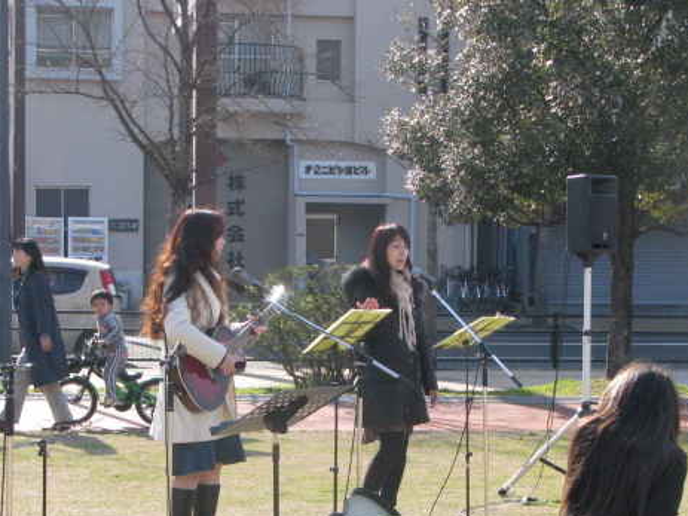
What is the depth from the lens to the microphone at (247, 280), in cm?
630.9
